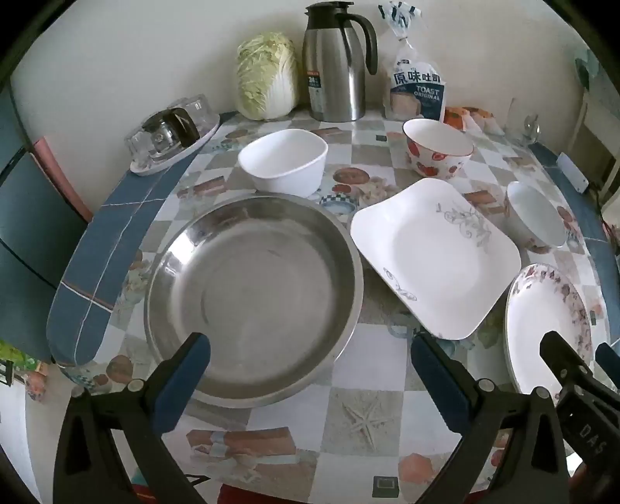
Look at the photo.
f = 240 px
Seen from the camera, which is farther off, the surface at (269,390) or the wide round metal basin at pixel (254,298)?
[A] the surface at (269,390)
[B] the wide round metal basin at pixel (254,298)
B
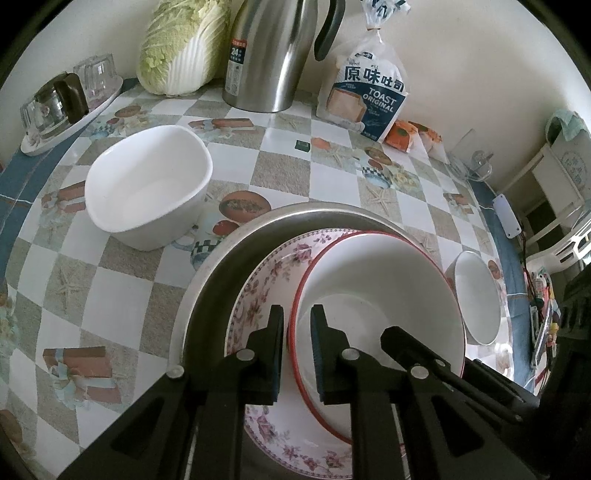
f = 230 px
Seen from the camera, which is farther off, the smaller white bowl at pixel (477,299) or the white red-rimmed bowl at pixel (381,281)?
[A] the white red-rimmed bowl
[B] the smaller white bowl
B
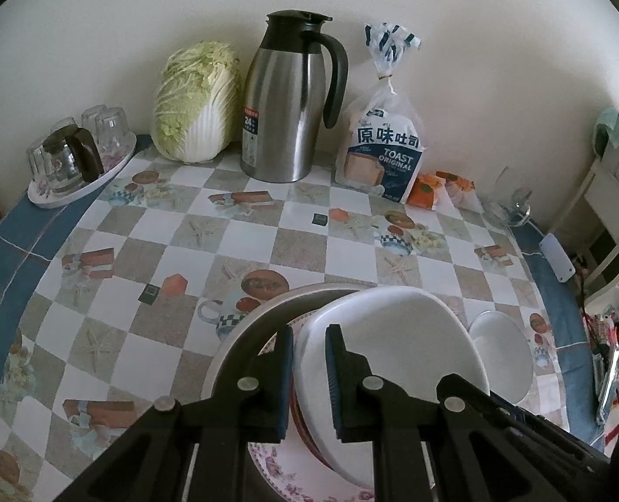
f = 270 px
Seen from the camera, which is farther off, the floral plate at pixel (308,484) or the checked tablecloth at pixel (141,244)?
[A] the checked tablecloth
[B] the floral plate
A
